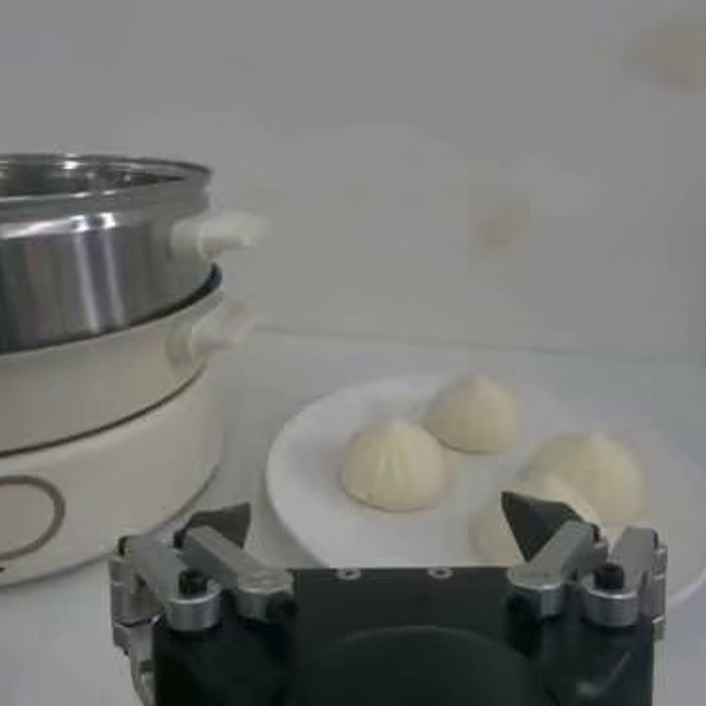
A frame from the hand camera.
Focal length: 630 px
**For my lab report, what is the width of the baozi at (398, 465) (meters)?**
I'd put it at 0.08 m.

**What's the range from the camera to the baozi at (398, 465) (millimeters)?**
It's roughly 452 mm from the lens.

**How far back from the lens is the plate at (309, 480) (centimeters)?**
That's 46 cm.

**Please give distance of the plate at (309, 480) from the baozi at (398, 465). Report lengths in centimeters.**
~7 cm

